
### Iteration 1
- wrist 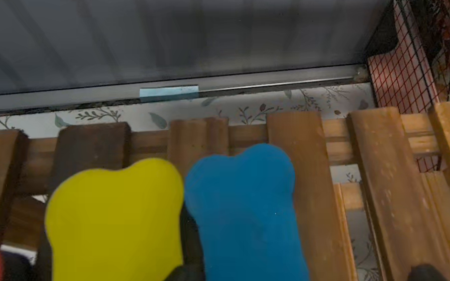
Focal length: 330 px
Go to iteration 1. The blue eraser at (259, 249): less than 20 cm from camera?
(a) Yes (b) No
a
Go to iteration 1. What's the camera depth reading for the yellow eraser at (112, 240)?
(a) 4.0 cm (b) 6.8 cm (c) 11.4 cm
c

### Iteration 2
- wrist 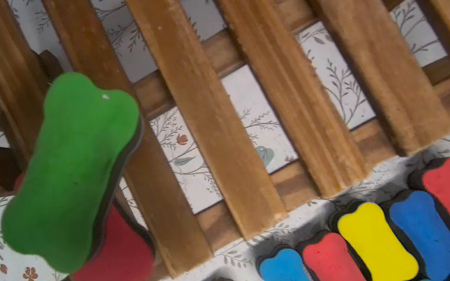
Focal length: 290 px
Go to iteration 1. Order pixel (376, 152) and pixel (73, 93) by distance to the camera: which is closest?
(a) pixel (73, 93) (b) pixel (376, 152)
b
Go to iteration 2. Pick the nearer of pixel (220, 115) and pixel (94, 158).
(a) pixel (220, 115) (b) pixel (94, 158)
b
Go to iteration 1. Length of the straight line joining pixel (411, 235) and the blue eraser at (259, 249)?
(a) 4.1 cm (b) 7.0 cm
b
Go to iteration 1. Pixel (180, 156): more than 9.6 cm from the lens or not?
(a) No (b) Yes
b
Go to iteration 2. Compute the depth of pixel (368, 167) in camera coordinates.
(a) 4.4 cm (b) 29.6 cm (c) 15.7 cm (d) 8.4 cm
c
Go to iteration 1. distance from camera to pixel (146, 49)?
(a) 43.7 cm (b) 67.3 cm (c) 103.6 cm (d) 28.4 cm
a
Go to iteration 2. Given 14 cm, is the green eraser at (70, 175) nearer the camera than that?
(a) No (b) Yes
b
